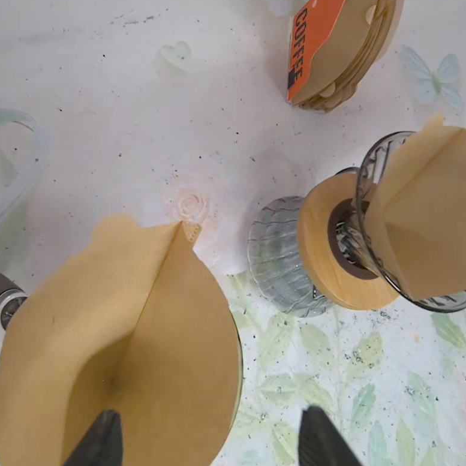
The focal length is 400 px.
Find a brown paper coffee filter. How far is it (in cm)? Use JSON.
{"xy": [121, 338], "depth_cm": 20.5}
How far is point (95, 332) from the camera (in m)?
0.188
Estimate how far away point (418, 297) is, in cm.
22.5
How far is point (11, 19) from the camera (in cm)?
38.6
